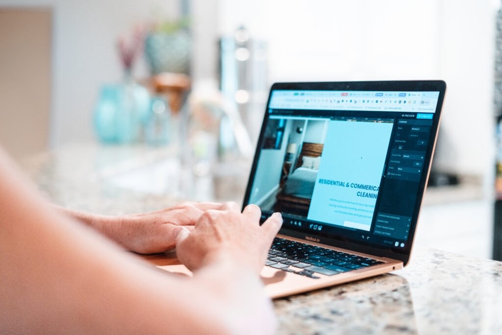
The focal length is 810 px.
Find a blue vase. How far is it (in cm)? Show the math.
Location: (121, 112)
Endpoints: (108, 142), (134, 82)
Span in pixels = √((134 - 108)² + (142 - 82)²) = 65 px
Real span ≈ 25.4 cm
Distance from the camera = focal length × real span / span in pixels = 810 × 25.4 / 65 = 316.5 cm
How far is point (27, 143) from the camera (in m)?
3.678
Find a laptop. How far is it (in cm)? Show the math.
Location: (342, 179)
Endpoints: (276, 297), (391, 82)
Span in pixels = √((391 - 276)² + (297 - 82)²) = 244 px
Real span ≈ 30.6 cm
Distance from the camera = focal length × real span / span in pixels = 810 × 30.6 / 244 = 101.6 cm
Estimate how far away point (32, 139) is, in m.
3.649
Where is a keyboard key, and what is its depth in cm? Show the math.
Location: (322, 270)
Endpoints: (305, 268), (338, 272)
Span in pixels = √((338 - 305)² + (272 - 268)²) = 33 px
Real span ≈ 3.8 cm
Distance from the camera = focal length × real span / span in pixels = 810 × 3.8 / 33 = 93.3 cm
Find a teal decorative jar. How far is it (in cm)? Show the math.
Location: (168, 51)
Endpoints: (144, 47), (190, 55)
Span in pixels = √((190 - 144)² + (55 - 47)²) = 47 px
Real span ≈ 19.1 cm
Distance from the camera = focal length × real span / span in pixels = 810 × 19.1 / 47 = 329.2 cm
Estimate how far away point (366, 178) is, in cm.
100.3
